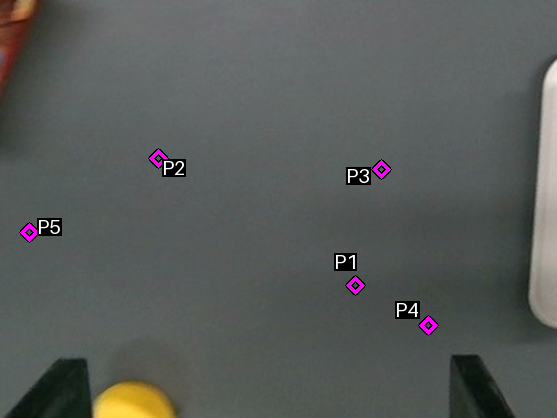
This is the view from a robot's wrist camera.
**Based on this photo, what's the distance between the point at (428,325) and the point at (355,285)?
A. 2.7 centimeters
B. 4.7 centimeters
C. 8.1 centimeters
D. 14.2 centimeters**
C.

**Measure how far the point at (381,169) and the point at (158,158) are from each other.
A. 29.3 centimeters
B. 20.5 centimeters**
B.

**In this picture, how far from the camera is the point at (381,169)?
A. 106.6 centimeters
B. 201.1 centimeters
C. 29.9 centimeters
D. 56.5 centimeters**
D.

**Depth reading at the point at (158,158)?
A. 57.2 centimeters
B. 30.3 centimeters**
A.

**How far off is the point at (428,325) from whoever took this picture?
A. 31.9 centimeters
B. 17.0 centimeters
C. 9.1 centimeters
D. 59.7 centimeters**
D.

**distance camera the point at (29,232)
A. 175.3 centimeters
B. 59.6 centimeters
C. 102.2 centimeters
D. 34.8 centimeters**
B.

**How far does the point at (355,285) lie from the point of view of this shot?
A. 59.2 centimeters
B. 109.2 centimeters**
A.

